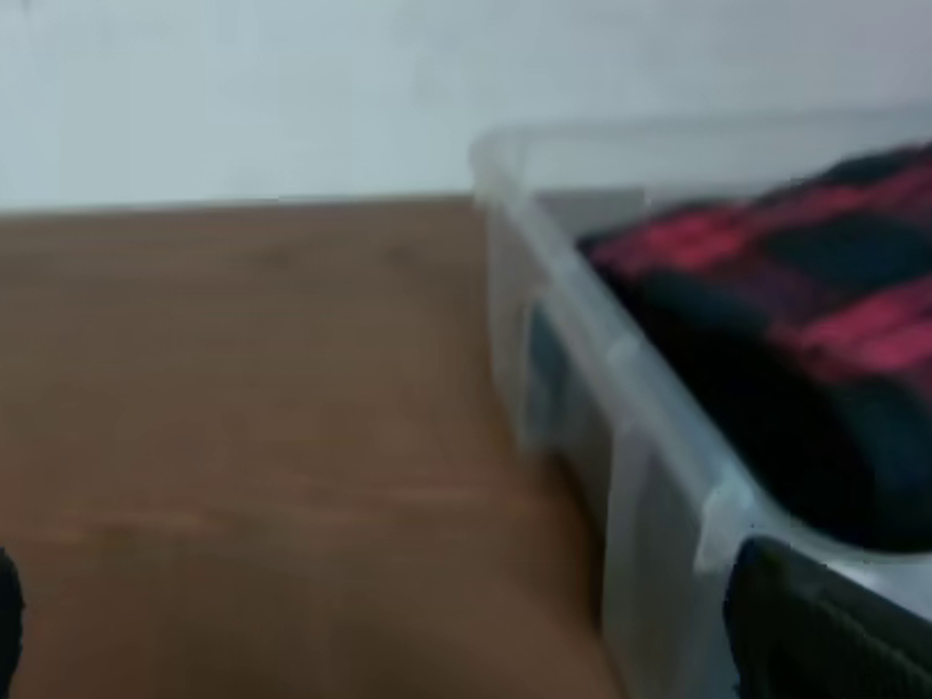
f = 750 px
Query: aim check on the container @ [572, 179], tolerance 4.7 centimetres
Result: No
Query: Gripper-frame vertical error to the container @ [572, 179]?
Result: Down by 3.0 centimetres
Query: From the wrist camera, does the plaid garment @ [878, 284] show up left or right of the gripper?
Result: Right
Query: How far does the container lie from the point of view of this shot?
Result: ~37.6 centimetres
